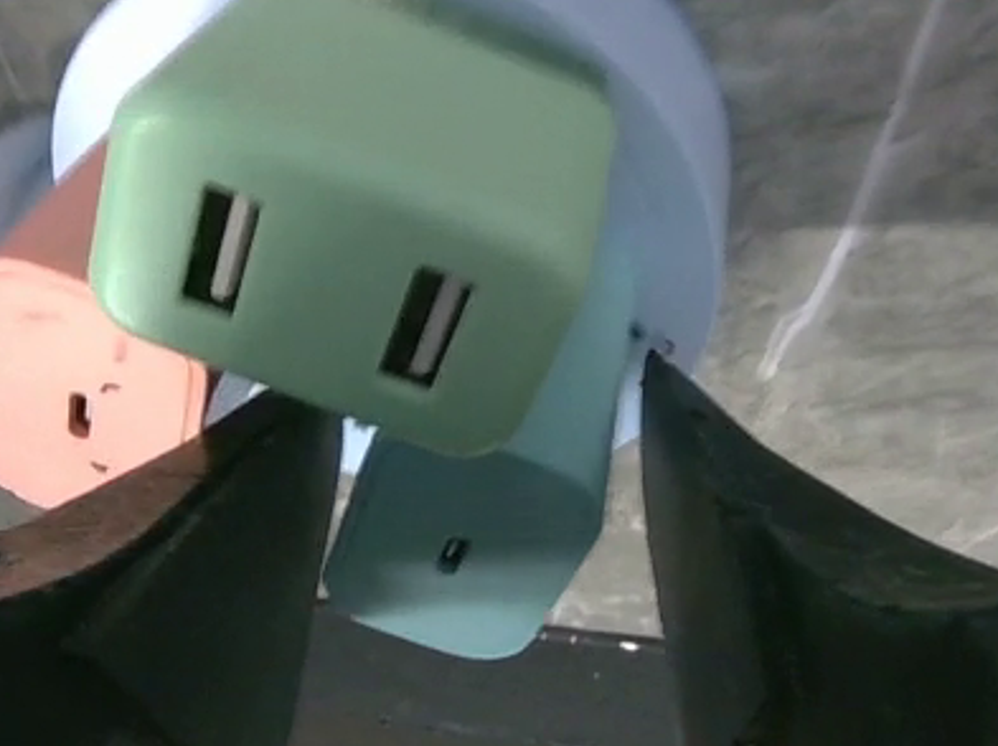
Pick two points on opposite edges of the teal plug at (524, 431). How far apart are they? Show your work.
Actual span ≈ 6.1 cm
Endpoints: (393, 632), (633, 265)
Span in the image = √((633 − 393)² + (632 − 265)²) = 439 px
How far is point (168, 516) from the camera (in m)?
0.087
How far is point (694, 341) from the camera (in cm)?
15.9
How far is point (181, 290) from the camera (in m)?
0.095
